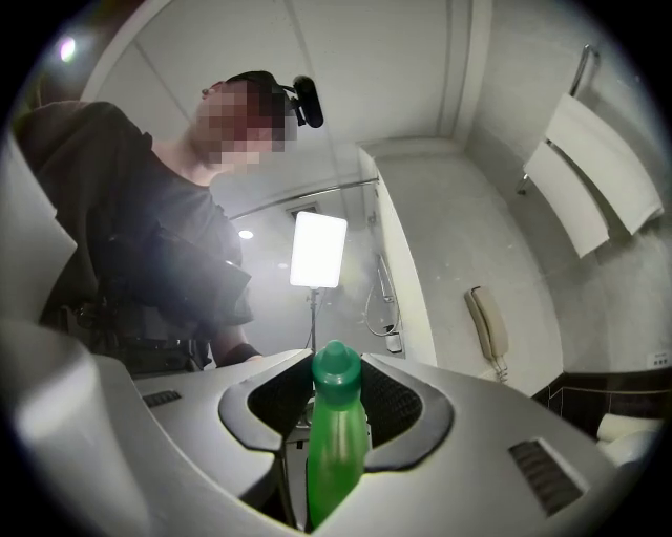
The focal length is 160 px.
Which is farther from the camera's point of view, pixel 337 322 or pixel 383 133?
pixel 337 322

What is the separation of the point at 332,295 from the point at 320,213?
0.649 metres

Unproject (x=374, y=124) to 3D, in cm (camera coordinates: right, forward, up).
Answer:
(18.2, 64.3, 75.7)

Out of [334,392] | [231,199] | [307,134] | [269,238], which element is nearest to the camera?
[334,392]

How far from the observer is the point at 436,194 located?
600 mm

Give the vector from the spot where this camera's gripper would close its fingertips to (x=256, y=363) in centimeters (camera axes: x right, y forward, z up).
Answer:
(-3.7, -3.5, 0.3)

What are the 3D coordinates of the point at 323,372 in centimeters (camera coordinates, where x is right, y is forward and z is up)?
(-1.0, 9.0, -6.6)

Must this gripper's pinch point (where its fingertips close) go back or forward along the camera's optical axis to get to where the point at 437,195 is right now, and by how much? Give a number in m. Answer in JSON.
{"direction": "forward", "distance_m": 0.490}

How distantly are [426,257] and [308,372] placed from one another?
1.758ft

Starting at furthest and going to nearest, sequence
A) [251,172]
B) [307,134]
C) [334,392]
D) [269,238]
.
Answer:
[269,238]
[251,172]
[307,134]
[334,392]

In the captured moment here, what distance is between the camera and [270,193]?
98.4 cm

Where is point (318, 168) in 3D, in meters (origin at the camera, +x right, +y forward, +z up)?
(-0.126, 0.868, 0.619)

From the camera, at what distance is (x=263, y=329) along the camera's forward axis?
50.33 inches

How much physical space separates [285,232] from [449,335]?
4.534 feet

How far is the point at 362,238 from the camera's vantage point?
4.051ft

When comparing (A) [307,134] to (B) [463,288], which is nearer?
(B) [463,288]

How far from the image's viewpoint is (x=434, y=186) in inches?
24.43

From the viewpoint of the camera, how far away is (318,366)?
9.2cm

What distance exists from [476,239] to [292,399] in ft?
2.326

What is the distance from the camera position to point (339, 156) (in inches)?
31.98

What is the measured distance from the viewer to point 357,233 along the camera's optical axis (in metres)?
1.263

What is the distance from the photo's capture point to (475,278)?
438mm

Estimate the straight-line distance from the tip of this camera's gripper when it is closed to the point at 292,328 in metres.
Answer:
1.259

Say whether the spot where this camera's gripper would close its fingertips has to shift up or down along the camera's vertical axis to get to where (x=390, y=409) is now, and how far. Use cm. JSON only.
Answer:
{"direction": "down", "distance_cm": 1.7}

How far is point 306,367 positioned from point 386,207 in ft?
2.554

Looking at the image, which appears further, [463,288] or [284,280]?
[284,280]

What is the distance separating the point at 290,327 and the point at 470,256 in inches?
50.26
